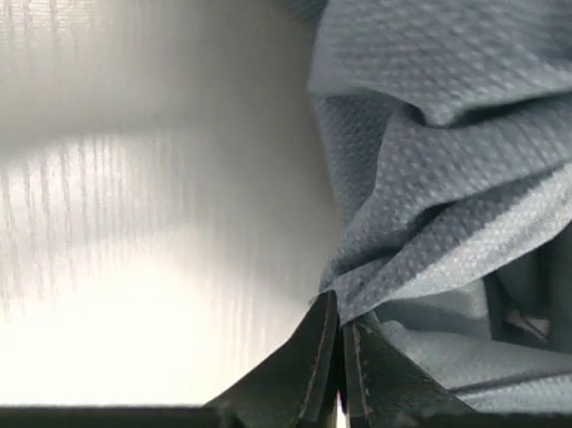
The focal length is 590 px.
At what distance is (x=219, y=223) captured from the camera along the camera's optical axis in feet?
0.67

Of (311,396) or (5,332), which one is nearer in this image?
(311,396)

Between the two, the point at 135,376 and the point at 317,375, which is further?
the point at 135,376

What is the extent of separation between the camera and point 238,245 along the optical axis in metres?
0.21

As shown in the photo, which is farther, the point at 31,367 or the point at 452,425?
the point at 31,367

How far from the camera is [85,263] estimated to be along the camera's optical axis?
7.30 inches

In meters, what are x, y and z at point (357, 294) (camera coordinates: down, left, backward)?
(0.017, -0.015, -0.124)

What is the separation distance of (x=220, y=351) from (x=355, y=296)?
12.3cm

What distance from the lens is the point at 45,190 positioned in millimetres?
168

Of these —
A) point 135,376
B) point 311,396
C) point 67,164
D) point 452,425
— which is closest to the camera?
point 452,425

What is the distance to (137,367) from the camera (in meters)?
0.22

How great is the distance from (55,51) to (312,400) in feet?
0.38

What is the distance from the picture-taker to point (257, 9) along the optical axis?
0.17m

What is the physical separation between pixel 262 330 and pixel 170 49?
0.399 feet

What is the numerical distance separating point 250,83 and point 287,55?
1.5 centimetres

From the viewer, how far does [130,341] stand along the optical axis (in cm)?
20.8

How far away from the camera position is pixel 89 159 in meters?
0.17

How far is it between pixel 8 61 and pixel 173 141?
0.161 ft

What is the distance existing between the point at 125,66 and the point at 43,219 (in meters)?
0.05

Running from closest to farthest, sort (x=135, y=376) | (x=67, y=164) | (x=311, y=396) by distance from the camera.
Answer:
(x=311, y=396)
(x=67, y=164)
(x=135, y=376)

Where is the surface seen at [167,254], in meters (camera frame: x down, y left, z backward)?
(0.014, 0.039, -0.201)

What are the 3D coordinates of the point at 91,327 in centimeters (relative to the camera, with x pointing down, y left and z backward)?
(3.8, 6.4, -19.7)

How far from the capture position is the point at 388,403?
7.8 centimetres
